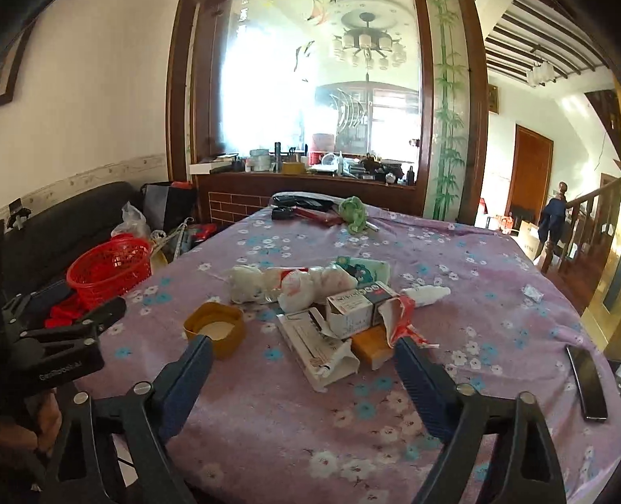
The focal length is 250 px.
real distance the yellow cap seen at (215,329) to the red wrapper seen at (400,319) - 221 mm
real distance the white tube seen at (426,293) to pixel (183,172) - 1653 mm
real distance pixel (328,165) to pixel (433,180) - 498 mm
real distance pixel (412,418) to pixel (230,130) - 1611 mm
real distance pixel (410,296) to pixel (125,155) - 1792 mm
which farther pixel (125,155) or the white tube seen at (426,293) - pixel (125,155)
